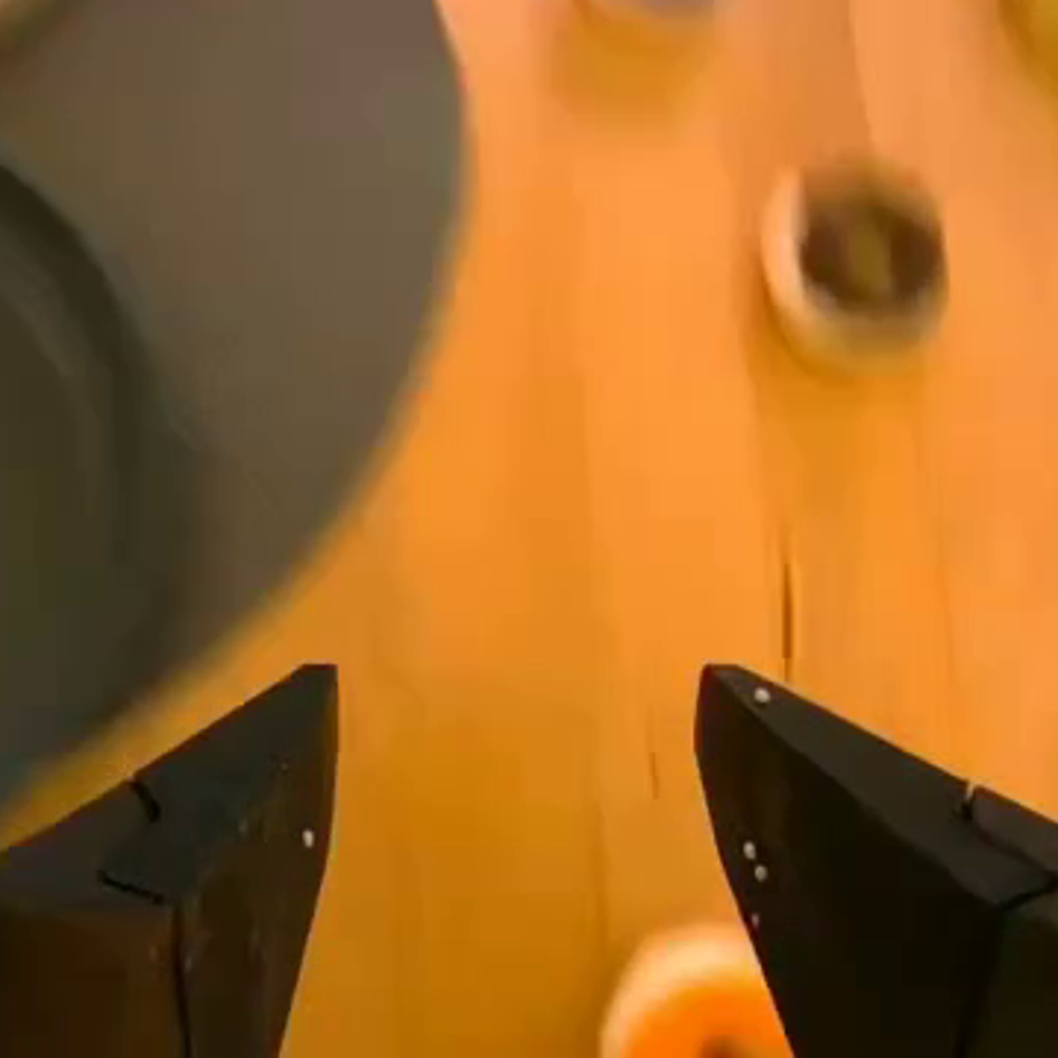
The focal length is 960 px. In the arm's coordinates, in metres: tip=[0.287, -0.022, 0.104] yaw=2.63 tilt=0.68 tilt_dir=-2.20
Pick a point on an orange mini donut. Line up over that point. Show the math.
Orange mini donut: at (697, 997)
Where the gripper would land: (444, 780)
Gap right in the image ~ 0.054 m
Gap up in the image ~ -0.045 m
Image right, in the arm's axes = (cos(yaw), sin(yaw)) = (cos(2.63), sin(2.63)) = (-0.872, 0.490)
Image up, in the arm's axes = (-sin(yaw), cos(yaw)) = (-0.490, -0.872)
Move = gap right * image right + gap up * image up = 0.054 * (-0.872, 0.490) + (-0.045) * (-0.490, -0.872) = (-0.025, 0.066) m
Target = tip + move = (0.287, -0.022) + (-0.025, 0.066) = (0.262, 0.044) m
Length of the move = sqrt((-0.025)**2 + 0.066**2) = 0.071 m
Lined up already (within 0.02 m)? 0.071 >= 0.02, so no
